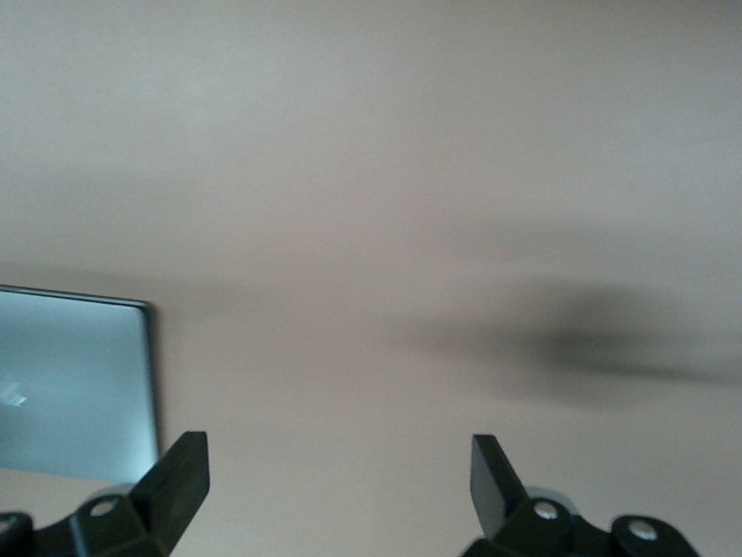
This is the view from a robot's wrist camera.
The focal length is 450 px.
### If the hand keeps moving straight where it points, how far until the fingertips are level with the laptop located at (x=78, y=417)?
29.1 cm.

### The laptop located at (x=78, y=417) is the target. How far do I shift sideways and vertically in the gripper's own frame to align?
Left by 29.5 cm, then down by 11.7 cm.

